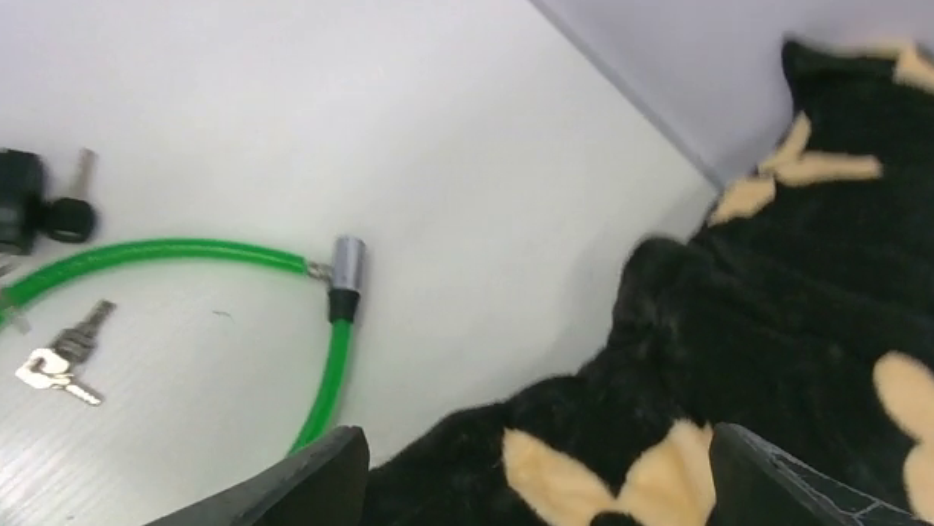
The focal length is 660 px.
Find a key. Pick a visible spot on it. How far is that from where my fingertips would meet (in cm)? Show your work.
Where the fingertips would meet: pixel (538, 437), depth ≈ 15.0 cm
Key: pixel (74, 346), depth ≈ 36.7 cm
Ahead = object depth - fingertip depth = 36.7 - 15.0 = 21.7 cm
Right of the fingertips ≈ -26.2 cm
Down from the fingertips ≈ -2.6 cm
Straight-line distance = √(ahead² + right² + down²) = √(21.7² + (-26.2)² + (-2.6)²) = 34.1 cm
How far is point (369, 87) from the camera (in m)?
0.496
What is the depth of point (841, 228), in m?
0.412
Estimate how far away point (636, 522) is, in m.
0.297
